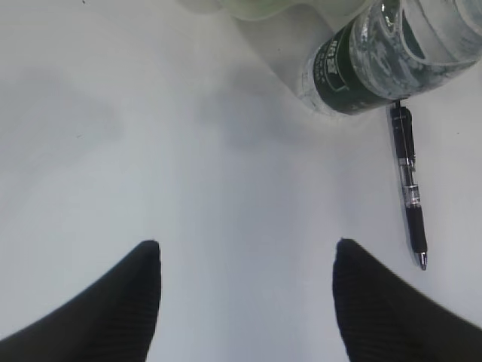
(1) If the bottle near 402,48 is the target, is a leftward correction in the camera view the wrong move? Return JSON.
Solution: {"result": "yes"}
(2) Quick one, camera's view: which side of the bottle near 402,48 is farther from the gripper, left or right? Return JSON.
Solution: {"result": "right"}
